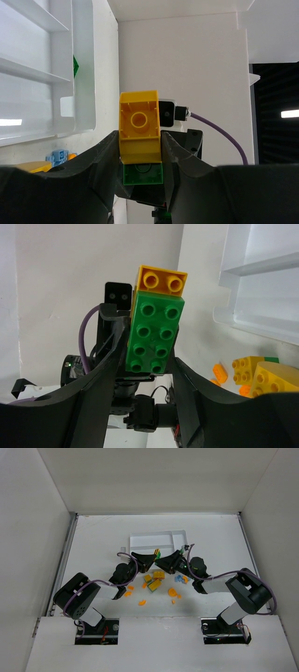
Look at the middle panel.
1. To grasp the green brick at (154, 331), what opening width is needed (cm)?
About 3 centimeters
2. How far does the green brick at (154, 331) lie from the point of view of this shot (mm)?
About 121 millimeters
